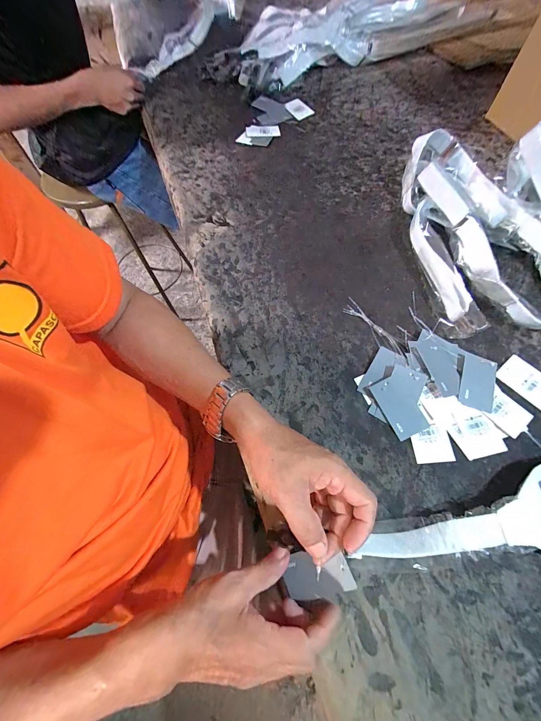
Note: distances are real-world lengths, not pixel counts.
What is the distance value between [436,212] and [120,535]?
62.8 cm

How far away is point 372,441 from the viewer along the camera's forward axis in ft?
1.113

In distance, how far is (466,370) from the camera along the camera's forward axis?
1.193ft

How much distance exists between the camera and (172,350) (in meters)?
0.315

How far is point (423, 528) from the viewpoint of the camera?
28.3 centimetres

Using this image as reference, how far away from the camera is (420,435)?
33.7cm

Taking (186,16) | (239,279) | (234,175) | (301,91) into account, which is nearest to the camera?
(239,279)

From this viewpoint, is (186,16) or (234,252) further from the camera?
(186,16)

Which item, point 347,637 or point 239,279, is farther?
point 239,279

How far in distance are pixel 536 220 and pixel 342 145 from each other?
0.379 m

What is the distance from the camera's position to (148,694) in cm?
22.1

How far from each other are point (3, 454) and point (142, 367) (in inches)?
5.72

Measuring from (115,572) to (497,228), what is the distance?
713 mm

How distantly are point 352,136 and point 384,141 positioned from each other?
0.066 m

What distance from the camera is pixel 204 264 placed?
1.526ft

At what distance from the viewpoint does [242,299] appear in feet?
1.424

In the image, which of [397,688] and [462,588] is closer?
[397,688]

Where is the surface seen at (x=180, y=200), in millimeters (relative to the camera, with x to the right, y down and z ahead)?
(-168, -297, 527)

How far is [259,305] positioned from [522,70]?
831mm

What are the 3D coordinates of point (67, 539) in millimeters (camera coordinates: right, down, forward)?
(-176, 155, 246)

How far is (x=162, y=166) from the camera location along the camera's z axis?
0.583 m

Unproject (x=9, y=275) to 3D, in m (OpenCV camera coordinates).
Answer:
(-0.178, -0.058, 0.194)

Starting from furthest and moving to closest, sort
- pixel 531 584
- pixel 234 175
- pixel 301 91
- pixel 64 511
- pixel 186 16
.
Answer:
pixel 186 16, pixel 301 91, pixel 234 175, pixel 531 584, pixel 64 511
